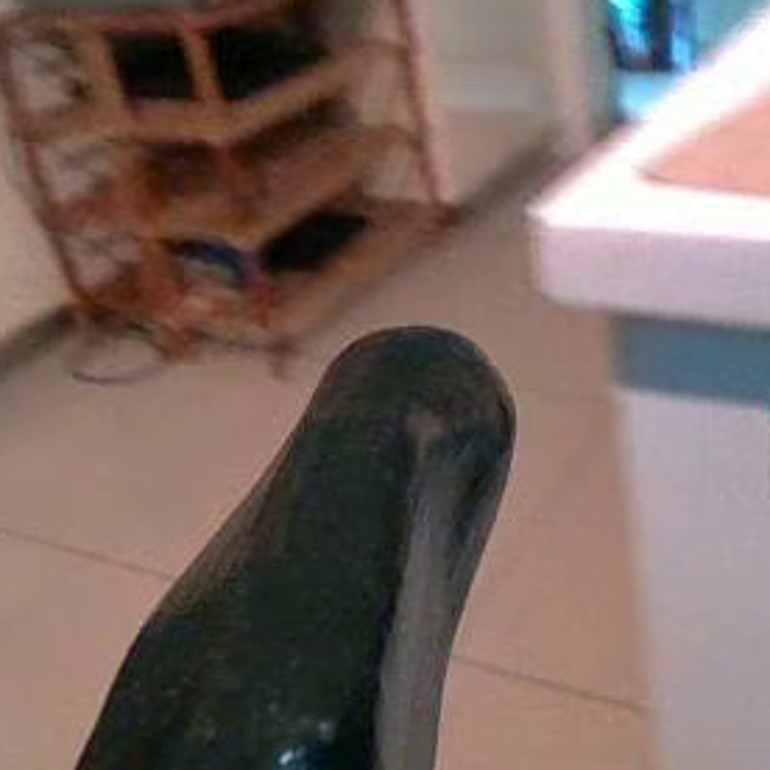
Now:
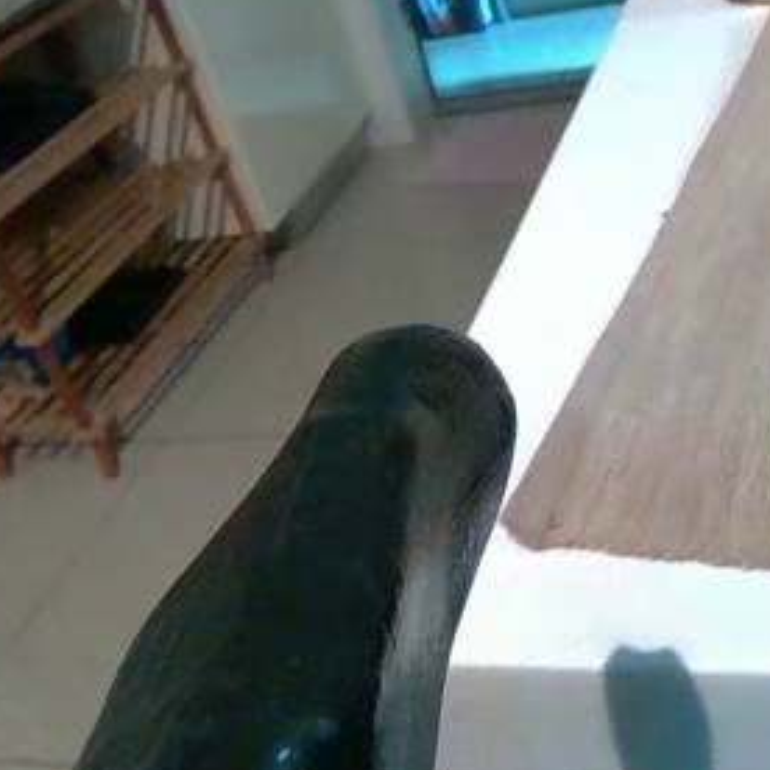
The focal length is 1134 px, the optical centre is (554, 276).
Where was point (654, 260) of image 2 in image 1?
[754, 109]
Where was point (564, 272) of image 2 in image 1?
[696, 113]
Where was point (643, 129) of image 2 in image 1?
out of view
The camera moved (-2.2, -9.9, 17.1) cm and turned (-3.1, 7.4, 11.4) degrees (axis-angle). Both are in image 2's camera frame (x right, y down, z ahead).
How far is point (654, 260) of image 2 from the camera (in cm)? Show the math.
In image 1: (754, 109)
Lens distortion: small
Corrected for the turn = (754, 109) rotated by (3.1, -7.4, -11.4) degrees = (565, 27)
Parallax in y = 27 - 260 = -233 px
Pixels from centre = 27 - 276 = -249 px
Depth = (focal length · move down - pixels from centre · move ahead) / parallax = (1134 · (-9.9) - (-249) · 17.1) / (-233) = (-11226.6 - (-4257.9)) / (-233) = -6968.7 / (-233) = 29.9 cm
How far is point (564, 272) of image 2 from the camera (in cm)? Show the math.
In image 1: (696, 113)
Lens distortion: small
Corrected for the turn = (696, 113) rotated by (3.1, -7.4, -11.4) degrees = (509, 41)
Parallax in y = 41 - 272 = -231 px
Pixels from centre = 41 - 276 = -235 px
Depth = (focal length · move down - pixels from centre · move ahead) / parallax = (1134 · (-9.9) - (-235) · 17.1) / (-231) = (-11226.6 - (-4018.5)) / (-231) = -7208.1 / (-231) = 31.2 cm
